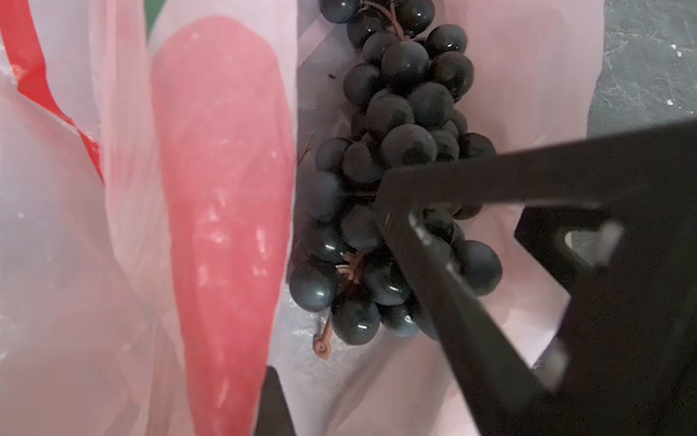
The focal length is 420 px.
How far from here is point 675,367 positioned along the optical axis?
0.224ft

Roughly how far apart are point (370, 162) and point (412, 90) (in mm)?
41

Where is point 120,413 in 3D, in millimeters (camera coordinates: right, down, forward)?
(-77, 62, 136)

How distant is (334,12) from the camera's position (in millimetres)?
201

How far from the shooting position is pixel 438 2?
0.21m

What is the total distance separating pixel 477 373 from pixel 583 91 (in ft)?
0.45

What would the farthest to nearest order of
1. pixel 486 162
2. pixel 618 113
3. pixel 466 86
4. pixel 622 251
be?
pixel 618 113
pixel 466 86
pixel 486 162
pixel 622 251

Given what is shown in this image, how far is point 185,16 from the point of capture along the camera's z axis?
5.6 centimetres

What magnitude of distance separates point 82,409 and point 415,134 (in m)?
0.14

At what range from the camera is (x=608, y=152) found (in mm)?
78

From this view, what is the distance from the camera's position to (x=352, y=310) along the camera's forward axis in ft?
0.53

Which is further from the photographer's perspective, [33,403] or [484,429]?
[33,403]

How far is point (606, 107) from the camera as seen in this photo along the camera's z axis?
0.33 metres

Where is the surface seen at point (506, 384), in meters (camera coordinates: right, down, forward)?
(0.027, 0.028, 0.091)

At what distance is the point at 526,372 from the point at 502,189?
33 millimetres

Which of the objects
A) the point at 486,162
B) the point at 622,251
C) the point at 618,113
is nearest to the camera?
the point at 622,251

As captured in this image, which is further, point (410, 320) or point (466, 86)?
point (466, 86)

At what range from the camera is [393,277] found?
6.02 inches

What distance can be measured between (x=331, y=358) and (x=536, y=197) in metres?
0.12

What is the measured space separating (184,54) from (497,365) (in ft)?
0.26

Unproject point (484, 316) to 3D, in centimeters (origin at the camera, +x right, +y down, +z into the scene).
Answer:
(2.7, 1.9, 10.3)

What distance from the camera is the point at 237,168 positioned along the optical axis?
0.06 meters
